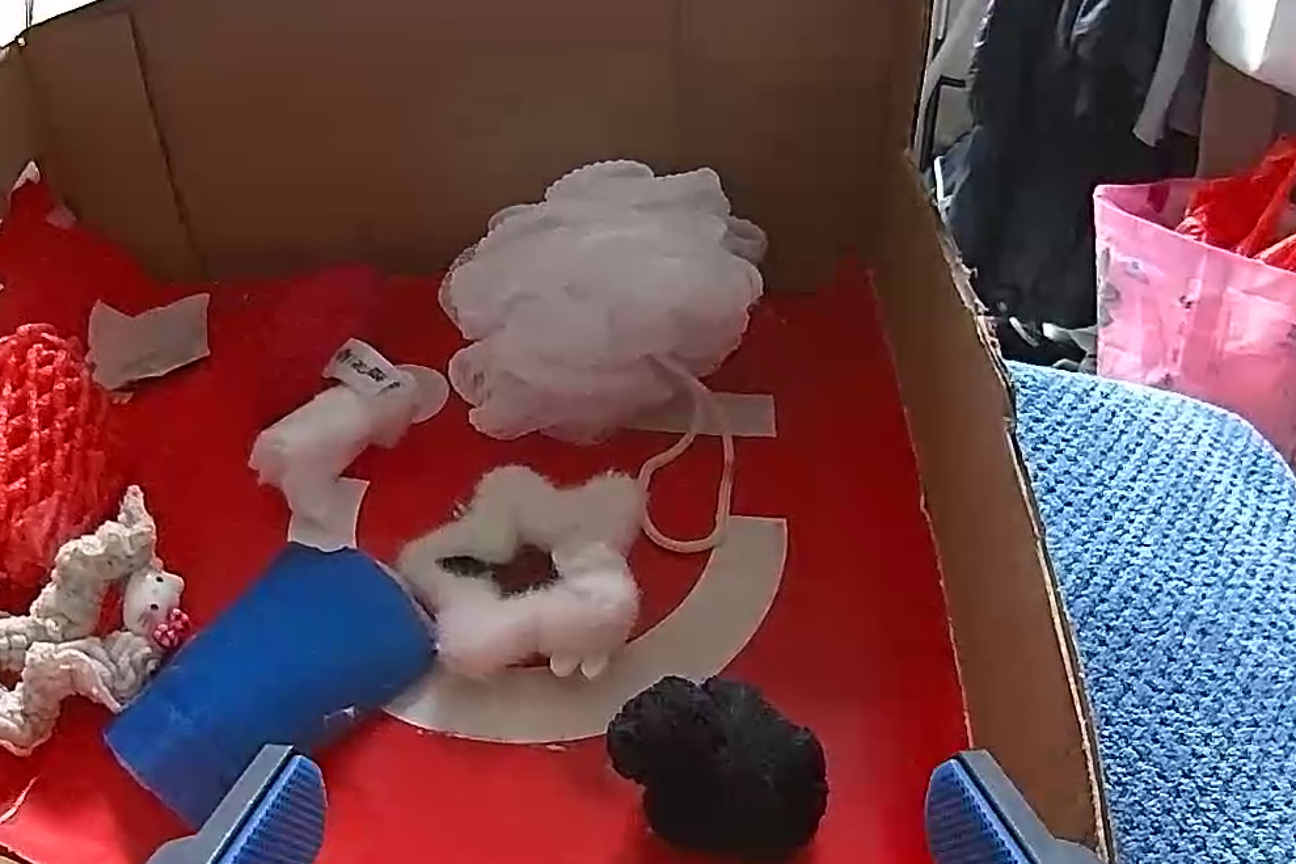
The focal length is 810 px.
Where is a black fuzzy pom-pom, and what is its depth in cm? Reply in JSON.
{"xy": [718, 768], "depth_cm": 14.2}
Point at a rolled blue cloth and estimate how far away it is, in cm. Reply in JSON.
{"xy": [278, 677], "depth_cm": 16.6}
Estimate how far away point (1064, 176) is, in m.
0.748
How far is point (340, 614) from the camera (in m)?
0.178
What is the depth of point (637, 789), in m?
0.168
